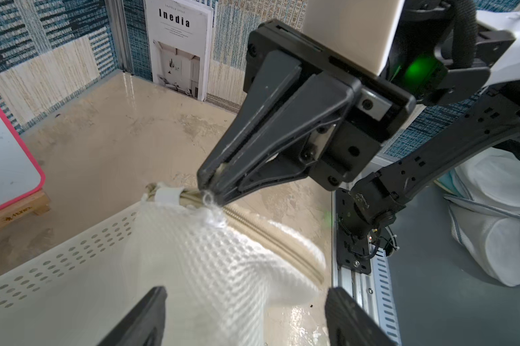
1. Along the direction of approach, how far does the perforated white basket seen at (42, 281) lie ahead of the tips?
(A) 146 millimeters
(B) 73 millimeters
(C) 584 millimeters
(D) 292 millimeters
(A) 146 millimeters
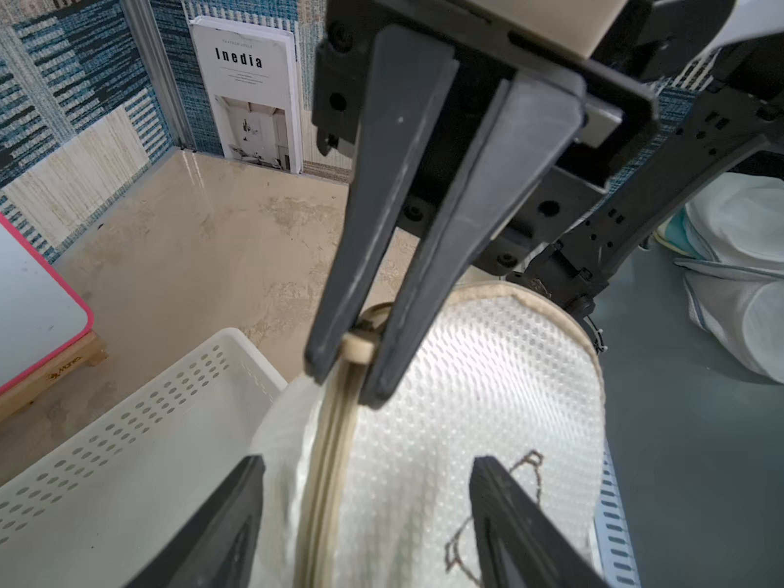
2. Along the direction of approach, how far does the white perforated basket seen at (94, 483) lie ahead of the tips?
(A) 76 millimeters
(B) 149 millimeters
(B) 149 millimeters
